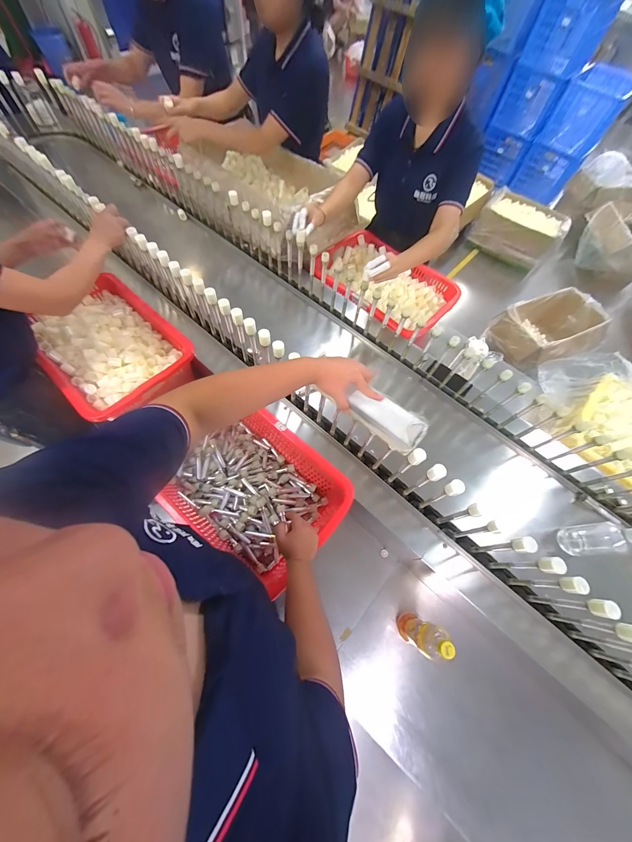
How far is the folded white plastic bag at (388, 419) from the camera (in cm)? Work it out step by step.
Edge pixels: (351, 393), (419, 443)
Physical size ≈ 16.6 cm
Apparent size = √((419 - 351)² + (443 - 393)²) = 84 px
Focal length ≈ 290 px
Depth = focal length × physical size / apparent size = 290 × 16.6 / 84 = 57.3 cm
